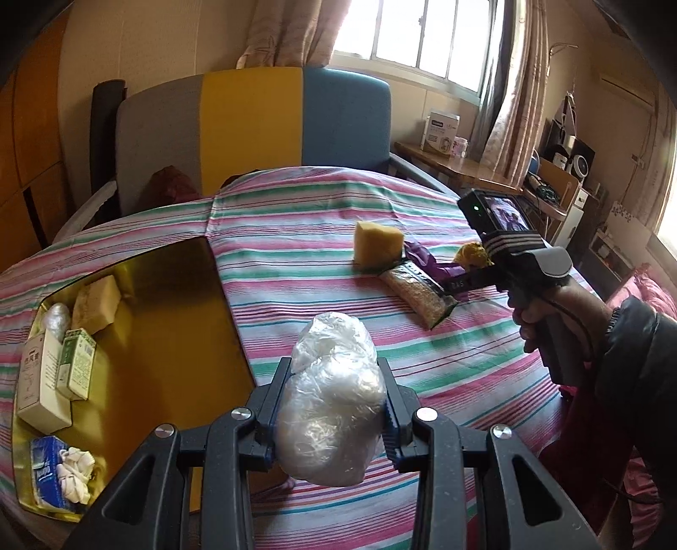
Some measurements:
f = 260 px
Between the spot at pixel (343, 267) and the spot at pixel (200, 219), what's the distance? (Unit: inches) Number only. 10.7
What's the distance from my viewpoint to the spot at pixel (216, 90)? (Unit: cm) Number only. 63.8
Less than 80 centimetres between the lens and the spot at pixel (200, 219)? Yes.
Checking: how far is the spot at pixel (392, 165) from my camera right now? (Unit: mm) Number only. 953
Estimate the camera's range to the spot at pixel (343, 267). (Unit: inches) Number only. 13.7
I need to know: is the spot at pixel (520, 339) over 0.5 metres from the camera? No.
